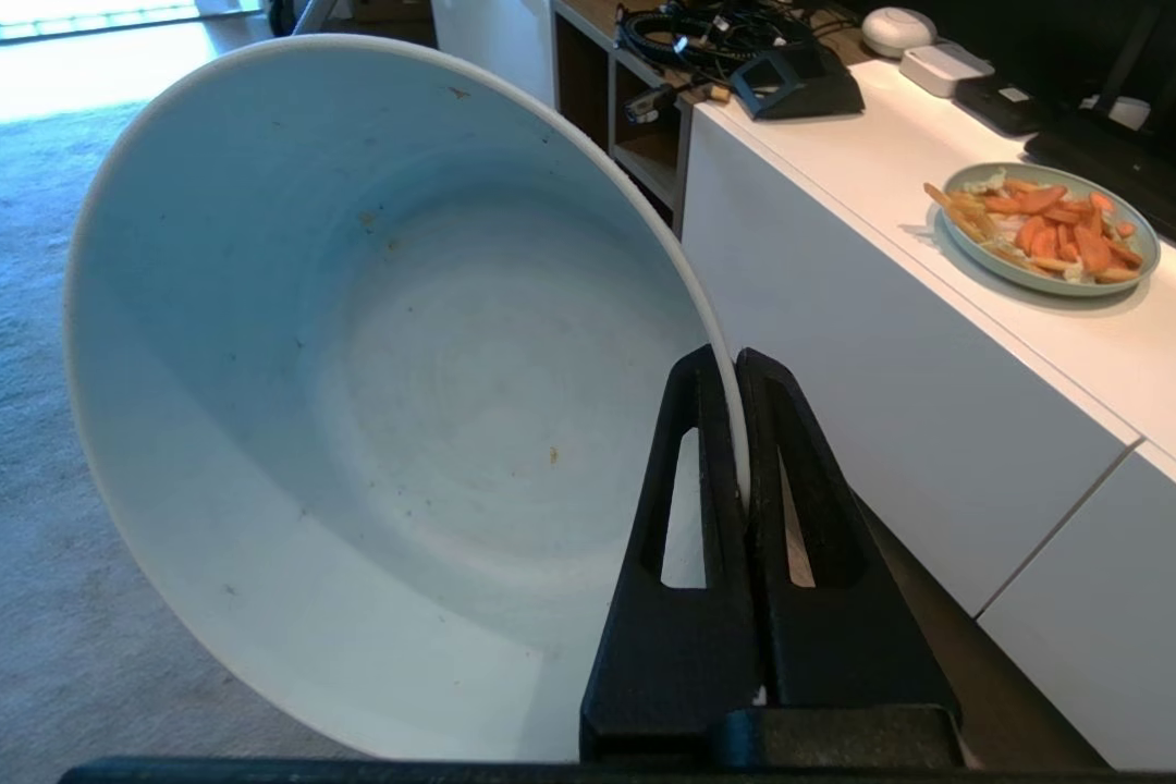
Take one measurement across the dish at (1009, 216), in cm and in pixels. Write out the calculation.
Physical size ≈ 21.9 cm
Edges: (924, 188), (1156, 266)
Apparent size = sqrt((1156 - 924)^2 + (266 - 188)^2) = 245 px
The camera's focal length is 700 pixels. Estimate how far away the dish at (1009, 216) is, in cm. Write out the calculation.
Distance from the camera = focal length * physical size / apparent size = 700 * 21.9 / 245 = 62.6 cm
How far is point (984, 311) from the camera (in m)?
0.588
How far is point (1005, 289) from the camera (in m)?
0.607
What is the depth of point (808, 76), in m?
0.778
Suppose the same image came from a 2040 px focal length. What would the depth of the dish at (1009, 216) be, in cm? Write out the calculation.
Distance from the camera = focal length * physical size / apparent size = 2040 * 21.9 / 245 = 182.4 cm
